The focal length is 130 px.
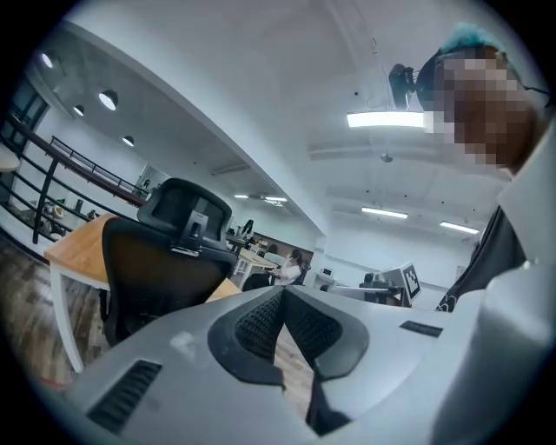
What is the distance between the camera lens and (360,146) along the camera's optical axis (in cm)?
207.9

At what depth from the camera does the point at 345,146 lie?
229.3cm

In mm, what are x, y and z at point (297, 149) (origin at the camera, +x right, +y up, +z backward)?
(374, 1575, -2613)

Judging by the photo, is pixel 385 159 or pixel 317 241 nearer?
pixel 385 159

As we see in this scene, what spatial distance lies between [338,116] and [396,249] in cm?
417.8

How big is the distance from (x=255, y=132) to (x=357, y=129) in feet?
5.95

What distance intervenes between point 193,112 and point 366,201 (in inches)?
169.36

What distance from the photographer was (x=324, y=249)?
4640 mm

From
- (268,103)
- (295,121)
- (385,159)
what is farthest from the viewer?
(295,121)

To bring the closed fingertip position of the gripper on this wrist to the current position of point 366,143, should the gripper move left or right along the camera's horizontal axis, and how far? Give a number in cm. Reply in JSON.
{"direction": "right", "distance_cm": 167.1}

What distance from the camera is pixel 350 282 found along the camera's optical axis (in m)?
3.79

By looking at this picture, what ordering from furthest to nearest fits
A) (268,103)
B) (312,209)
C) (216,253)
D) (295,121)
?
(312,209) → (295,121) → (268,103) → (216,253)

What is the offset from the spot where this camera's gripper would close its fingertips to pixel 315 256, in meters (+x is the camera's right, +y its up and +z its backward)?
(1.336, -1.247, -4.668)

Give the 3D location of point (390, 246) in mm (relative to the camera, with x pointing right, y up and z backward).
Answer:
(3608, -783, -3518)

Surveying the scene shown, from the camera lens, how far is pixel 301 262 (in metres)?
1.98

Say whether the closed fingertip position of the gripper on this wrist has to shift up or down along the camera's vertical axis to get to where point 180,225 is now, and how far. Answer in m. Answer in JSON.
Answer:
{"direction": "up", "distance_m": 0.043}

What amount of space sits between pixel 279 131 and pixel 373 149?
1801 mm

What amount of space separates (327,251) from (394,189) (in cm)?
296.8

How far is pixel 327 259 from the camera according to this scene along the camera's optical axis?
4.51 m

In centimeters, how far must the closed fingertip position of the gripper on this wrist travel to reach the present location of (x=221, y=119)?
195.4

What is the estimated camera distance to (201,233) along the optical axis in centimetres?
38.7

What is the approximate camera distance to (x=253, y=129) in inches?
67.59

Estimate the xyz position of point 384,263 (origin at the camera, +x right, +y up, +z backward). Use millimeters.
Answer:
(3332, -1323, -3449)

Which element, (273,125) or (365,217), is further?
(365,217)

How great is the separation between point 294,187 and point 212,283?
8.211ft

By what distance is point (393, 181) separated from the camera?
8.106 ft

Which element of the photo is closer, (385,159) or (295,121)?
(385,159)
